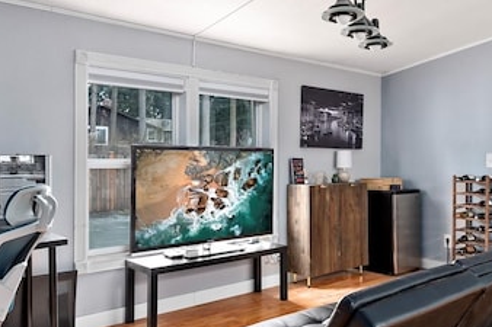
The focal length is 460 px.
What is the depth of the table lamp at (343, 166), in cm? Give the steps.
Edges: (344, 149), (344, 182)
Real size ≈ 36.6 cm
Apparent size = 182 - 149 = 33 px
Distance = focal length * real size / apparent size = 460 * 36.6 / 33 = 510.2 cm
